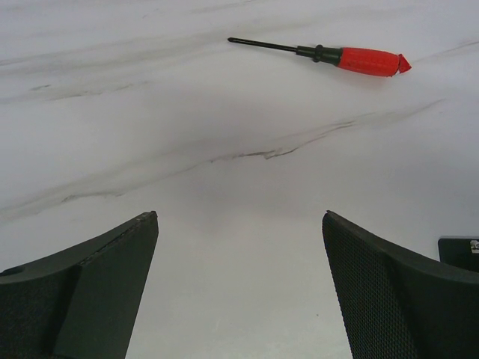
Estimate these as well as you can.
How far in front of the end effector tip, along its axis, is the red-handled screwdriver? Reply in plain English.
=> Depth-wise, along the approach, the red-handled screwdriver lies in front of the fingers by 7.2 in.
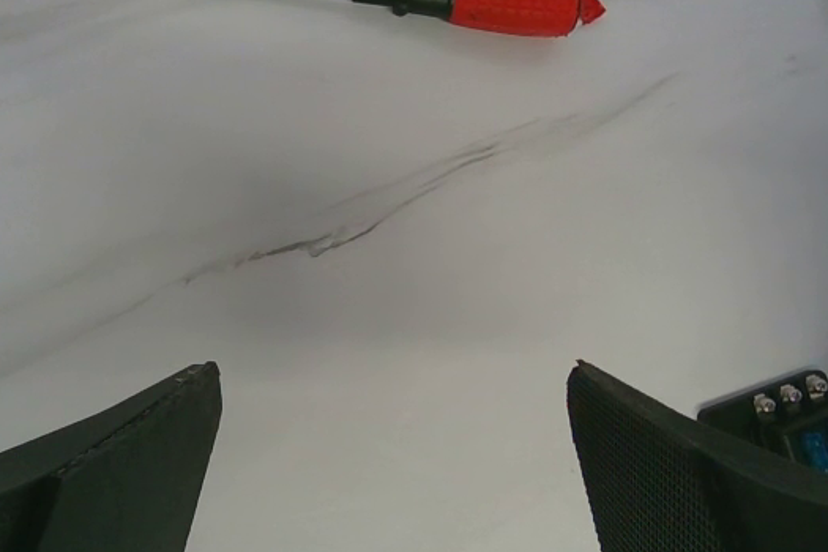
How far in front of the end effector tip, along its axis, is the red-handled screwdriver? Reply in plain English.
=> Depth-wise, along the approach, the red-handled screwdriver lies in front of the fingers by 7.1 in.
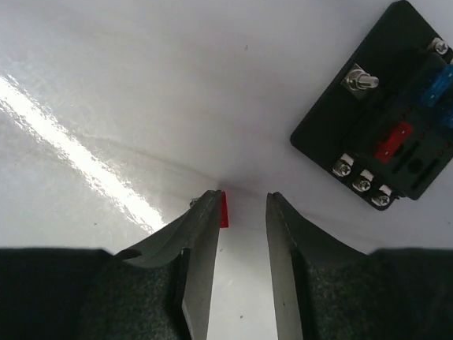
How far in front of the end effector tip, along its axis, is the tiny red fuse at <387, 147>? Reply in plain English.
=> Depth-wise, along the approach, the tiny red fuse at <387, 147> lies in front of the fingers by 0.3 in.
